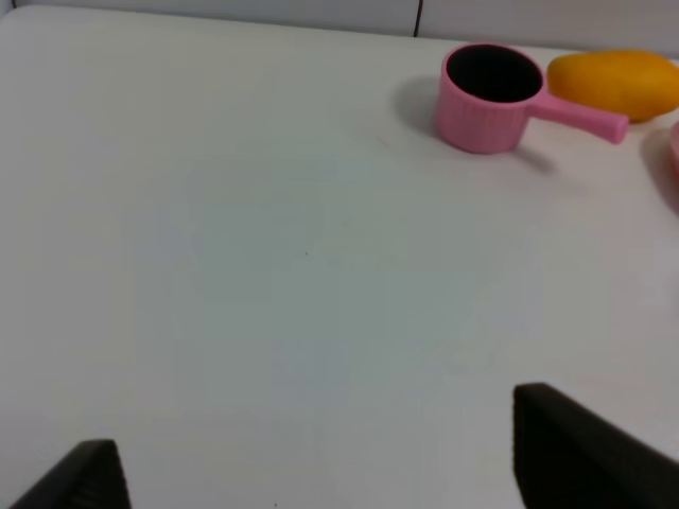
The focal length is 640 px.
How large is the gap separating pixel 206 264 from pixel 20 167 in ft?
0.560

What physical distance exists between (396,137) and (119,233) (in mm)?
247

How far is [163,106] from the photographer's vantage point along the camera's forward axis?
558 mm

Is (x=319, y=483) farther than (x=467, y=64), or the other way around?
(x=467, y=64)

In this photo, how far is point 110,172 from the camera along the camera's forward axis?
50.1cm

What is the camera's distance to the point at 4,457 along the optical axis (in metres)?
0.355

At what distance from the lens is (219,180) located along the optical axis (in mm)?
508

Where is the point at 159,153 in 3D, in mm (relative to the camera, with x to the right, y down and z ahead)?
(-149, -84, 521)

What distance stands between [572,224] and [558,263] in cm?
4.7

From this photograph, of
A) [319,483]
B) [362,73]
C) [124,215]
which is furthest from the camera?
[362,73]

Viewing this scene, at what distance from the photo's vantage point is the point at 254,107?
569mm

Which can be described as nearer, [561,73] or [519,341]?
[519,341]

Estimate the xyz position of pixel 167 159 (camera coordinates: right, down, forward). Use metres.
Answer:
(-0.142, -0.079, 0.517)

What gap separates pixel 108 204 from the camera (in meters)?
0.480

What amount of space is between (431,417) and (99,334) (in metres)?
0.215

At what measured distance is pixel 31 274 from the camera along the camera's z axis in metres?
0.433

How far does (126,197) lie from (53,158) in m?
0.072

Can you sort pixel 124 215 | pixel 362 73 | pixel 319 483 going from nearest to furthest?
pixel 319 483, pixel 124 215, pixel 362 73

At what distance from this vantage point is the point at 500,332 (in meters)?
0.444

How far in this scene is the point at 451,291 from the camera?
46.2 cm

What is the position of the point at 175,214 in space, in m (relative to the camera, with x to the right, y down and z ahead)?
(-0.126, -0.032, 0.481)

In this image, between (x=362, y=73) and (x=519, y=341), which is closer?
(x=519, y=341)

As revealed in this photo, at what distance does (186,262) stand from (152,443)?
0.133 metres
